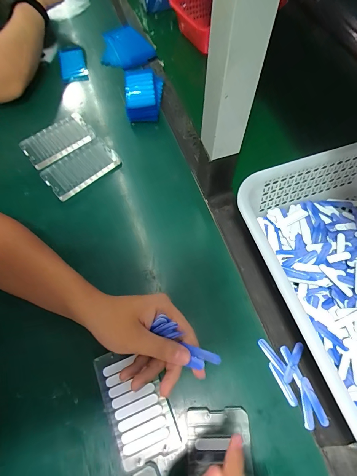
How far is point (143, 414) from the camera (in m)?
0.322
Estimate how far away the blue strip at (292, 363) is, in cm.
34.2
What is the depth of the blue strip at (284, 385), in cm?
33.3
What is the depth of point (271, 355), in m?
0.344
